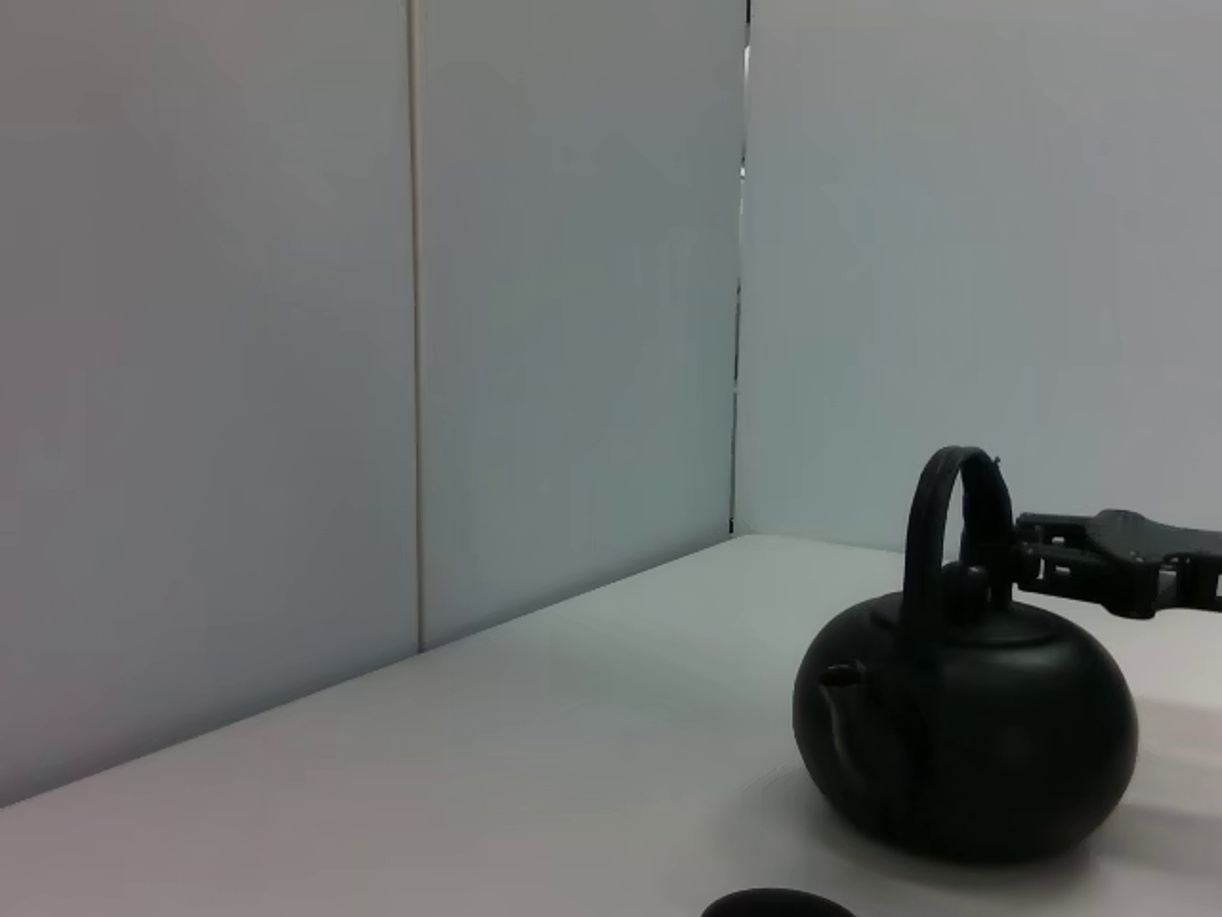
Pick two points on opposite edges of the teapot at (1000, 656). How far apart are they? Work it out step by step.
True size ~ 16.0 cm
Edge pixels: (897, 847), (1076, 516)
Apparent size = sqrt((1076 - 897)**2 + (847 - 516)**2) = 376 px
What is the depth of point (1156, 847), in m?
0.47
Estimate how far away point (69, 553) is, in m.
0.52
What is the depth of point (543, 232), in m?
0.78
